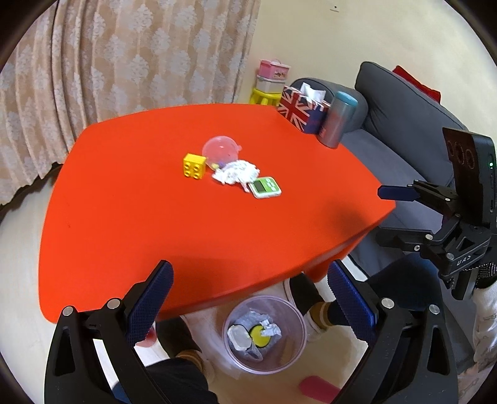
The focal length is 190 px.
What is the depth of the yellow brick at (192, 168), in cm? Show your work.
Physical span: about 3.7 cm
Edges: (191, 177), (196, 154)
Span in the image = sqrt((196 - 191)^2 + (177 - 154)^2) = 24 px
Distance from the camera = focal length * physical span / span in the image = 190 * 3.7 / 24 = 29.3 cm
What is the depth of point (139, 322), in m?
0.06
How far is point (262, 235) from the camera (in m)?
0.25
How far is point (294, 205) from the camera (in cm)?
30.1
